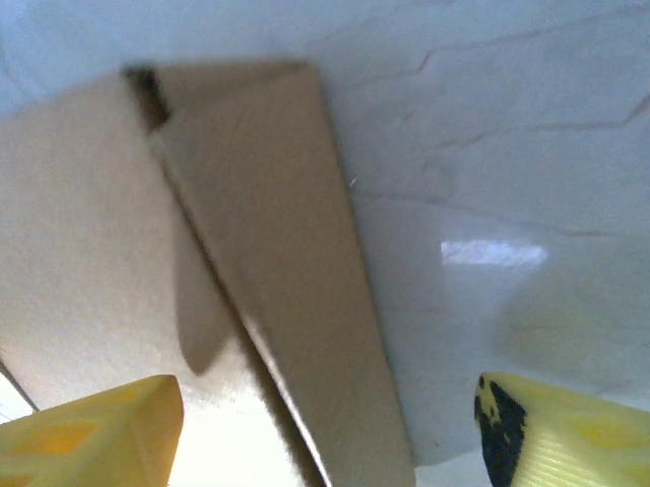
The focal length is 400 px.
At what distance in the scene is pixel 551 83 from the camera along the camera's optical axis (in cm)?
6.5

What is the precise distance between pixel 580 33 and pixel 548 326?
2.30 inches

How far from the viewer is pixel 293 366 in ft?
0.25

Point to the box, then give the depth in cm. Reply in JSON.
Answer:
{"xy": [264, 204], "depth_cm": 6.8}

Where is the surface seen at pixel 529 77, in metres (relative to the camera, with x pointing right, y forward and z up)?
(0.035, 0.067, 0.028)

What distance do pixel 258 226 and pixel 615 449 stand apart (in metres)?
0.07

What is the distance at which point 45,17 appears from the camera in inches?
4.55

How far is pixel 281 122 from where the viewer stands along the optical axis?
7.0 cm

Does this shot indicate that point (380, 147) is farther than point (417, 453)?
No

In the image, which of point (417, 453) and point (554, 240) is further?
point (417, 453)

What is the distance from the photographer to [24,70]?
0.13m

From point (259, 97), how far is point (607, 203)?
0.06 m

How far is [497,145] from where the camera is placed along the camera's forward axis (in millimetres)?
74

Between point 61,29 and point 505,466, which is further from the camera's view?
point 61,29

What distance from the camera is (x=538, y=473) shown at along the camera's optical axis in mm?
68

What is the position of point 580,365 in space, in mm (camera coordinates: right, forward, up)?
(59, 89, -27)

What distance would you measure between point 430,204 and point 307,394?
0.05 m

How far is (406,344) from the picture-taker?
11.2 cm
